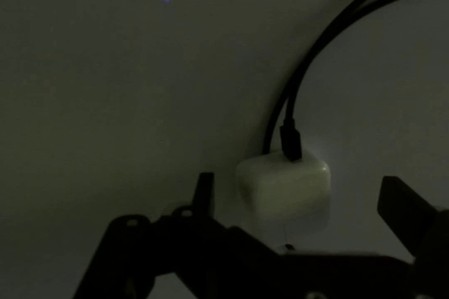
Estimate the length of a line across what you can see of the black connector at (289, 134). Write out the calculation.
Actual size ≈ 2.0 cm
Edge pixels: (288, 119), (293, 161)
Size in the image = √((293 - 288)² + (161 - 119)²) = 42 px
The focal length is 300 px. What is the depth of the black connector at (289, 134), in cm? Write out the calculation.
Depth = focal length · actual size / size in the image = 300 · 2.0 / 42 = 14.3 cm
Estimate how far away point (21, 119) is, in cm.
15.0
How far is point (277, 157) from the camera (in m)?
0.157
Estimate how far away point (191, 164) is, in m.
0.170
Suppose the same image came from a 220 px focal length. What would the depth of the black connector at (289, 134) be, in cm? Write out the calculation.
Depth = focal length · actual size / size in the image = 220 · 2.0 / 42 = 10.5 cm
